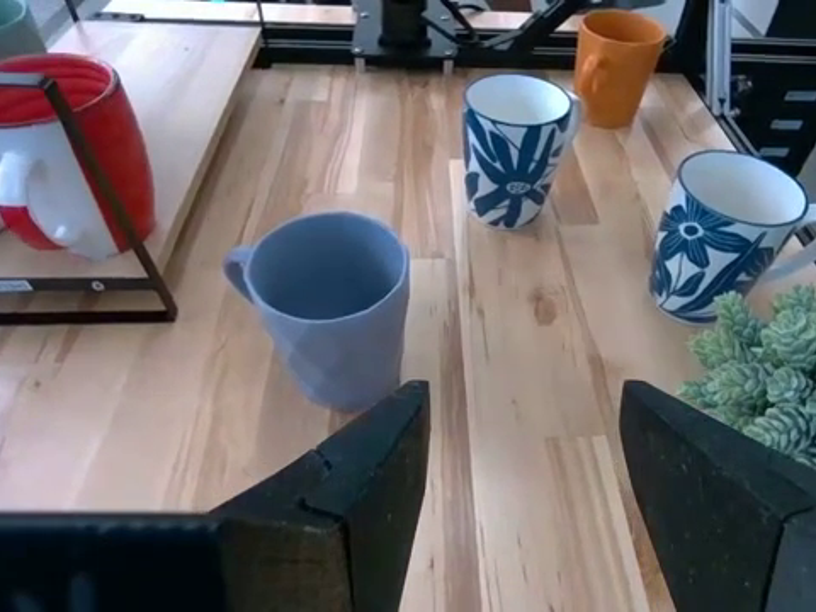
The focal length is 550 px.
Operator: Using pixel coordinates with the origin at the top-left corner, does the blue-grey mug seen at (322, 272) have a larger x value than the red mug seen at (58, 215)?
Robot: yes
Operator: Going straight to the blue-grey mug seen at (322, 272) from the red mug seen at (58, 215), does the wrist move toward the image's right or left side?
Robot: right
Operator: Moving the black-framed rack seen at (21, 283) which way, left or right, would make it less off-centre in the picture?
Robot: right
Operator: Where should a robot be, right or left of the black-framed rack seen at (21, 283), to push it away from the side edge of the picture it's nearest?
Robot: left
